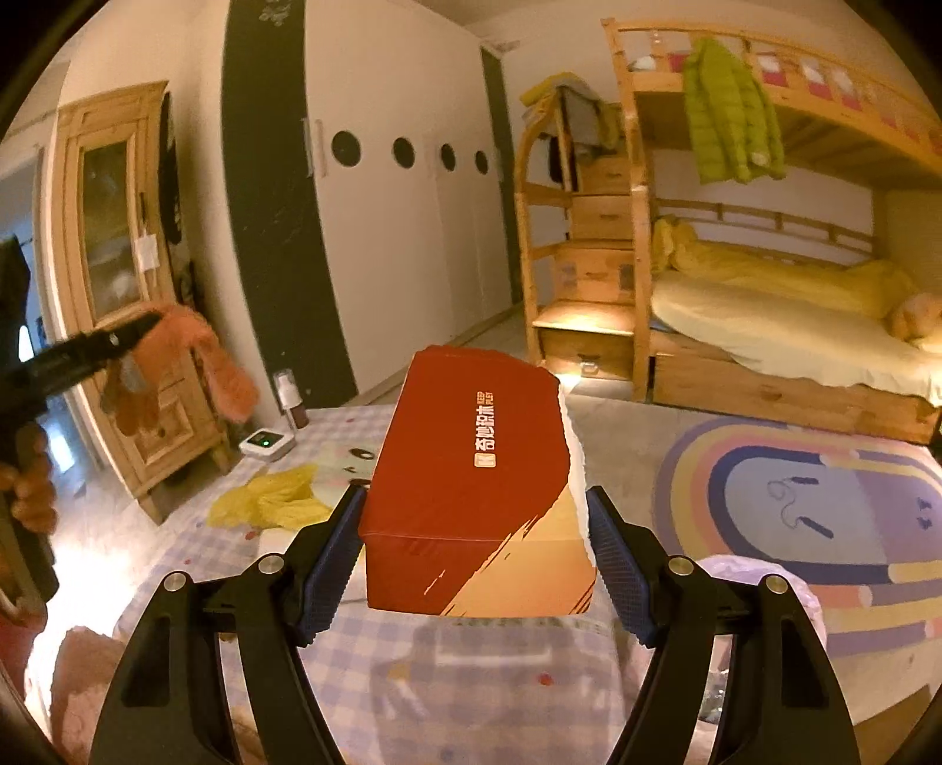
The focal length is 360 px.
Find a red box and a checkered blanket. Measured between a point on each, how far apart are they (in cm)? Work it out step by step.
Red box: pixel (471, 459), depth ~ 12.9 cm
Checkered blanket: pixel (471, 664), depth ~ 19.3 cm
Difference across the image ~ 15.1 cm
Depth difference = 19.3 - 12.9 = 6.4 cm
Straight-line distance = sqrt(difference across the image**2 + depth difference**2) = sqrt(15.1**2 + 6.4**2) = 16.4 cm
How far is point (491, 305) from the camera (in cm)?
234.6
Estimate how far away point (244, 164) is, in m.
0.820
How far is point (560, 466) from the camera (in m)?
0.127
